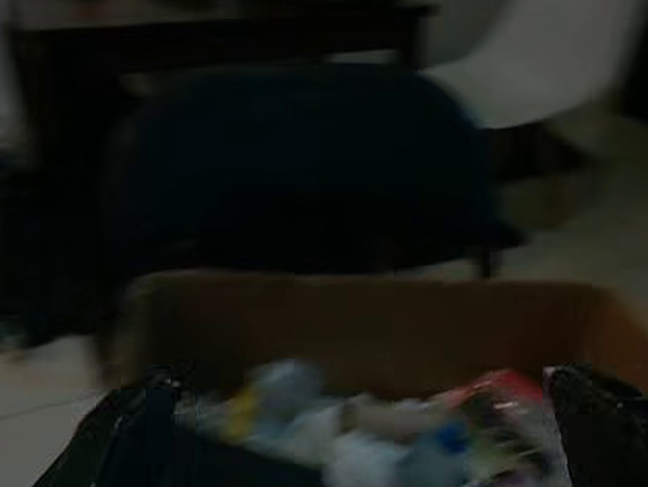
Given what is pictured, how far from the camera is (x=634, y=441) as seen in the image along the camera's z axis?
3.24 inches

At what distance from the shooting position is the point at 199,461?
1.539 ft

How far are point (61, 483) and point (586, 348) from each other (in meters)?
0.66

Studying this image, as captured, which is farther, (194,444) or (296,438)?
(296,438)

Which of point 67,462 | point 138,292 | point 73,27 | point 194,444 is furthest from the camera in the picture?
point 73,27

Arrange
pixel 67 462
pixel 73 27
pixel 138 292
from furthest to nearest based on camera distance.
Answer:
pixel 73 27 → pixel 138 292 → pixel 67 462

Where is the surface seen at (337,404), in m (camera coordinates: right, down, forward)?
(0.013, 0.164, 0.637)

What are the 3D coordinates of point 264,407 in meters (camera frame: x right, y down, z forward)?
(-0.058, 0.158, 0.601)

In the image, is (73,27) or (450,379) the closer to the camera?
(450,379)

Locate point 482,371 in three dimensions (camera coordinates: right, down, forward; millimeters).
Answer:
(170, 138, 677)

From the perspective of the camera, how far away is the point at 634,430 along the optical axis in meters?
0.08

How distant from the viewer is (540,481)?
20.69 inches

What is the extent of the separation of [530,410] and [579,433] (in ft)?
1.82

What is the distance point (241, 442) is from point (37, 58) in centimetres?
64.3

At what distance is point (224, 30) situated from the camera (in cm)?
98.0

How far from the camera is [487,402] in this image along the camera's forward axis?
2.028 feet

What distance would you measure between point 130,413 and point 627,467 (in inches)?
2.66

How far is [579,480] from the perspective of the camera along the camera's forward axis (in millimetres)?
98

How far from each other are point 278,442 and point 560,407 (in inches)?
19.84

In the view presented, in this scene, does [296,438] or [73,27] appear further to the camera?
[73,27]

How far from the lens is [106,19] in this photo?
3.043 feet

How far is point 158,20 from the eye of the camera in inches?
36.87

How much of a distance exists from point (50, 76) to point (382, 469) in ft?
2.34
